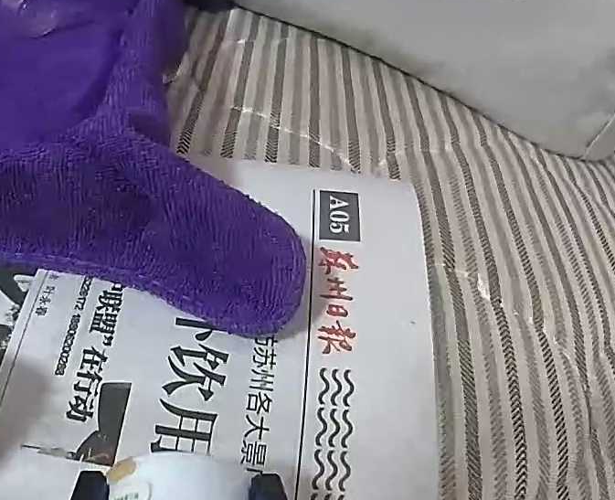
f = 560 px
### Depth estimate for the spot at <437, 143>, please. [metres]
Approx. 0.237 metres

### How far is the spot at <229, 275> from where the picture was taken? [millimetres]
Approx. 142 millimetres

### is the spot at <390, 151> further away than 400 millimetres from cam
No

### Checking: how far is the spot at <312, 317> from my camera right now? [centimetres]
Approx. 15.4 centimetres

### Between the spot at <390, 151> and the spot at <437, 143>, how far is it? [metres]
Approx. 0.026 metres

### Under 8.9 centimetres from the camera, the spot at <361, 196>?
No

